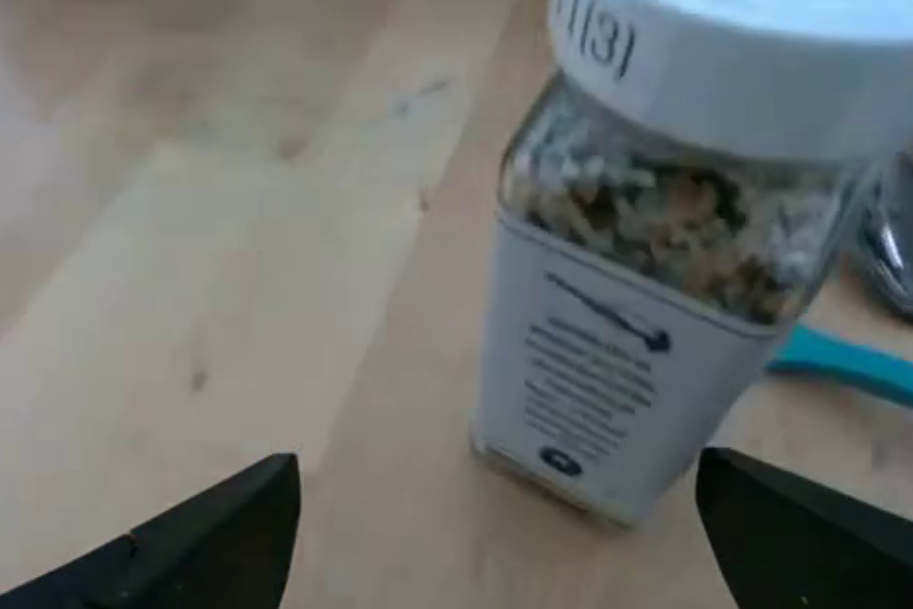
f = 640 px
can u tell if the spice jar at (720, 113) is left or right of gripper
right
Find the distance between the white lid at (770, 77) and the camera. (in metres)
0.059 m
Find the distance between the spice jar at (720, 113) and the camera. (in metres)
0.063 m
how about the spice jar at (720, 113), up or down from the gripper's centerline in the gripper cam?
up
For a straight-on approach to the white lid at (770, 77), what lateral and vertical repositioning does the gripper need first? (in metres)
0.021 m to the right and 0.060 m up
